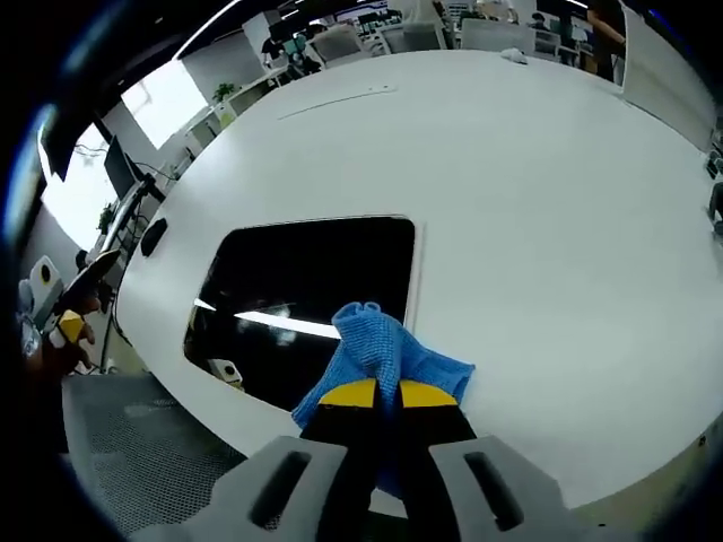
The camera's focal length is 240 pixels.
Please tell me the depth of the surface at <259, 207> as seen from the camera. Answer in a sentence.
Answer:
It's about 26.6cm away.
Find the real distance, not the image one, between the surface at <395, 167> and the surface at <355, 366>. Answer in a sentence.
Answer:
That's roughly 19.8cm.
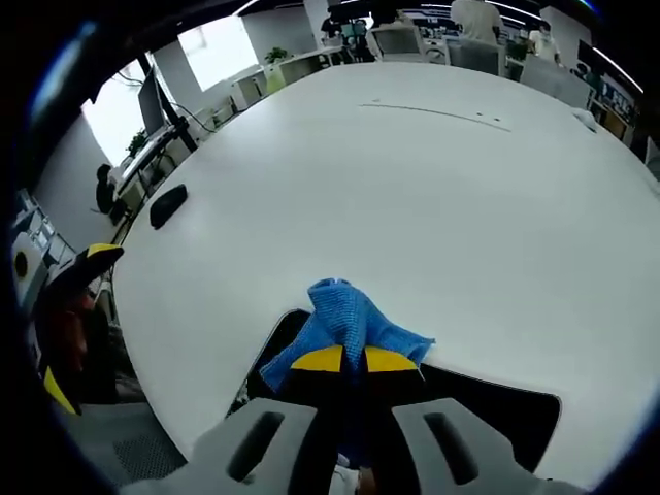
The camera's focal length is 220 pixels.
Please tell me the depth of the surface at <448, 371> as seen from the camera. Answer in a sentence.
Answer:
It's about 10.8cm away.
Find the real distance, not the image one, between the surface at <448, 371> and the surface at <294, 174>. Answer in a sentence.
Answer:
That's roughly 26.4cm.
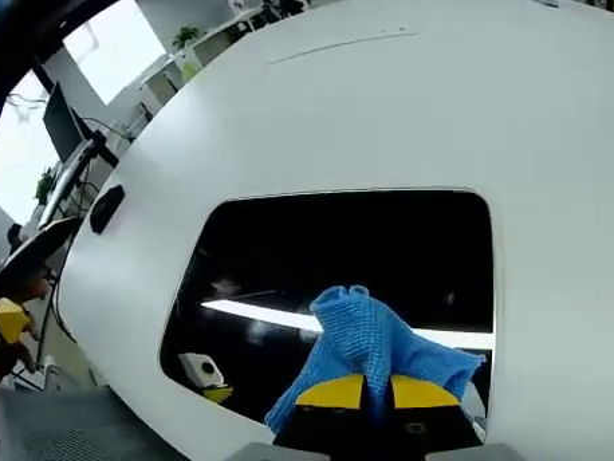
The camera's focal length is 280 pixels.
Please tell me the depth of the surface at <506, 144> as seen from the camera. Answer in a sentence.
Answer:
It's about 16.9cm away.
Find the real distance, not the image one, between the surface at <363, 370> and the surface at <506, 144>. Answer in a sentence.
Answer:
That's roughly 19.1cm.
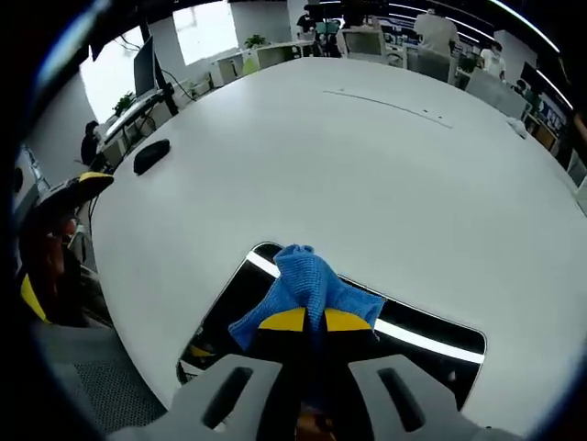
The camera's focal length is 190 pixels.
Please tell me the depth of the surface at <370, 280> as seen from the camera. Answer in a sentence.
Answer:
It's about 14.2cm away.
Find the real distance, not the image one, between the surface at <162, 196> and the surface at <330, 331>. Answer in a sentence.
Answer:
That's roughly 29.0cm.
